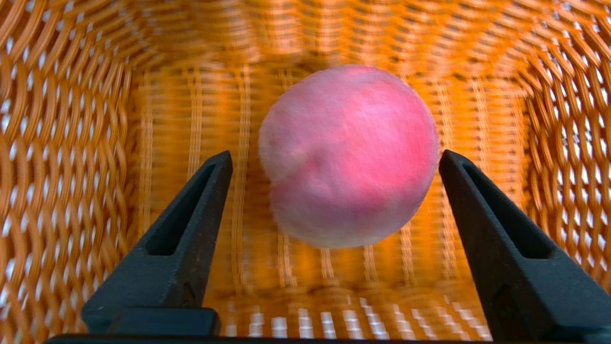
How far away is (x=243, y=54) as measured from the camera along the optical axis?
161mm

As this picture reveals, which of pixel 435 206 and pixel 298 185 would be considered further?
pixel 435 206

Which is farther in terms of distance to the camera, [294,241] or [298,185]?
[294,241]

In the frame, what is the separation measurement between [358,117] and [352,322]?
0.10 metres

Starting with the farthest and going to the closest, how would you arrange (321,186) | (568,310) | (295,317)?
(295,317)
(321,186)
(568,310)

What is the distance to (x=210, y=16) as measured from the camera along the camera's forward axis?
0.452ft

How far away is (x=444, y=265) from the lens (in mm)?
175

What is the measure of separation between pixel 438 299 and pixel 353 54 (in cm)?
13.9

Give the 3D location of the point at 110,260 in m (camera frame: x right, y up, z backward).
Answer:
(-0.093, -0.041, -0.144)

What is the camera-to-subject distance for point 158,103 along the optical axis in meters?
0.16

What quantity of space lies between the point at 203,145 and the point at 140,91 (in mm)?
42

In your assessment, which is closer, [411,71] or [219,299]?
[219,299]

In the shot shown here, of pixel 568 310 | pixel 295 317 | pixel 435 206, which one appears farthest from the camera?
pixel 435 206

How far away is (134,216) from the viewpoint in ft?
0.51

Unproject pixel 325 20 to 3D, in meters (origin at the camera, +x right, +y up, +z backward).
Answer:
(0.008, 0.072, -0.145)

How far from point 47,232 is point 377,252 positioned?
0.15 m

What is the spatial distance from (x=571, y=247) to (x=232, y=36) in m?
0.21

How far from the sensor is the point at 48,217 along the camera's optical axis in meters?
0.12

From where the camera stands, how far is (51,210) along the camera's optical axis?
117mm

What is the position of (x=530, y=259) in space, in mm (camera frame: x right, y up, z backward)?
(54, -21, -75)

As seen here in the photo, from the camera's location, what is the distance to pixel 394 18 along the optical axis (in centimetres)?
14.6

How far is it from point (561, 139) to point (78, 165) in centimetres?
24.0

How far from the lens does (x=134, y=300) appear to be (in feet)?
0.21
